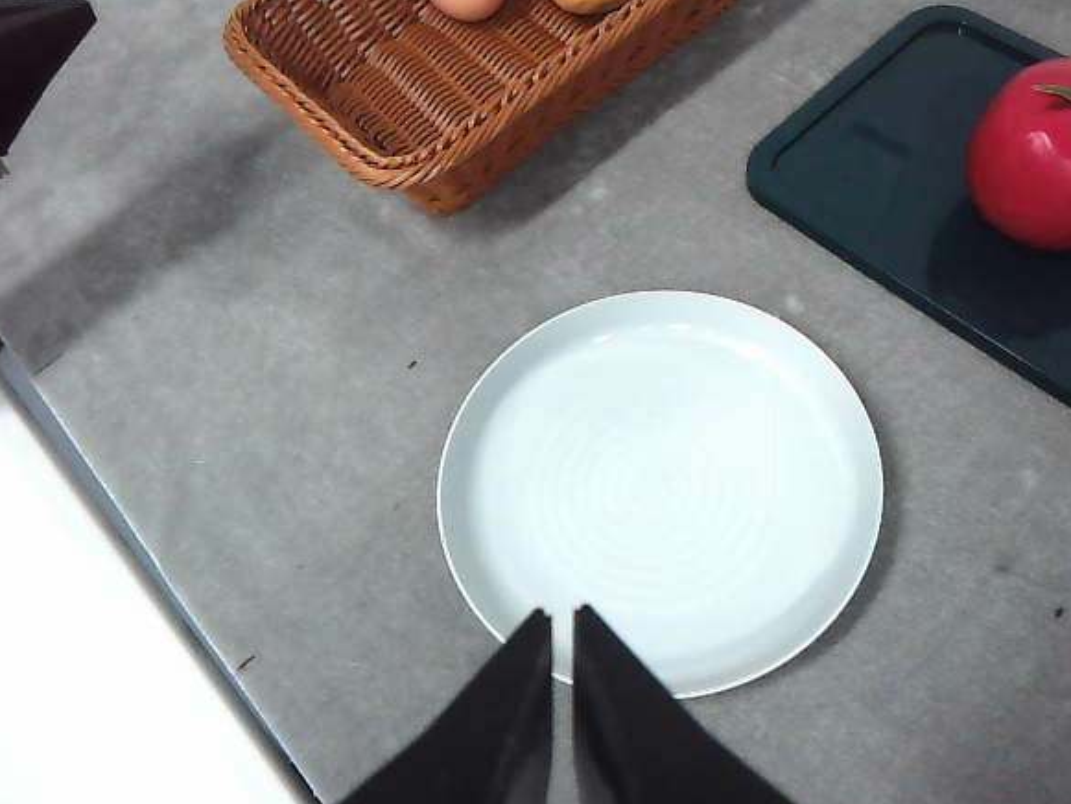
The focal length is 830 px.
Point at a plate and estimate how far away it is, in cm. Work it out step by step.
Pixel: (659, 485)
Opposite edges: (443, 453), (880, 528)
Span in the image = √((880 − 443)² + (528 − 453)²) = 443 px
Real span ≈ 18.7 cm
Depth = focal length × real span / span in the image = 830 × 18.7 / 443 = 35.0 cm
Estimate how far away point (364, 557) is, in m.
0.377
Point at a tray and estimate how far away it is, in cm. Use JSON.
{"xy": [894, 189], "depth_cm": 40.8}
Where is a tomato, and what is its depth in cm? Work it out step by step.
Pixel: (1051, 159)
Opposite edges: (1048, 59), (1048, 248)
Span in the image = 248 − 59 = 189 px
Real span ≈ 7.6 cm
Depth = focal length × real span / span in the image = 830 × 7.6 / 189 = 33.4 cm
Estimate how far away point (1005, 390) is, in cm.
35.7
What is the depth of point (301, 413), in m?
0.418
